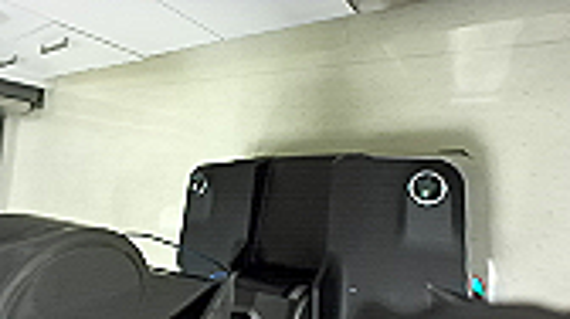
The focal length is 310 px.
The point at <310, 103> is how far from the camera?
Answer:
Roughly 95.4 centimetres.
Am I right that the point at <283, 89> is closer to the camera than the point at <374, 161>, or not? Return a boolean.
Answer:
False
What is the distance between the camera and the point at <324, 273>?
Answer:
Roughly 54.0 centimetres.
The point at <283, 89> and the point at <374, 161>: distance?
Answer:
Roughly 54.8 centimetres.
